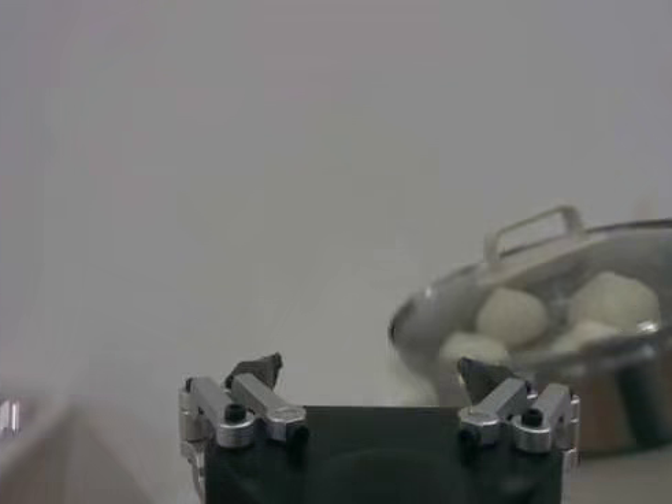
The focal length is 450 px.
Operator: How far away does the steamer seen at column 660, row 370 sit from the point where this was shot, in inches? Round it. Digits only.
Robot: 10
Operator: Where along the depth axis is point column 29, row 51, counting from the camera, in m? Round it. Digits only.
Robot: 0.64
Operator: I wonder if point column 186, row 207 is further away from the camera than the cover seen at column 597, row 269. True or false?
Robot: True.
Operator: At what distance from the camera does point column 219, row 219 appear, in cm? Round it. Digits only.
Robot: 68
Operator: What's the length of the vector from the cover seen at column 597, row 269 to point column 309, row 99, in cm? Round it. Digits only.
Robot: 45
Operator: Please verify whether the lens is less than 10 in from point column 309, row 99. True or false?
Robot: False.
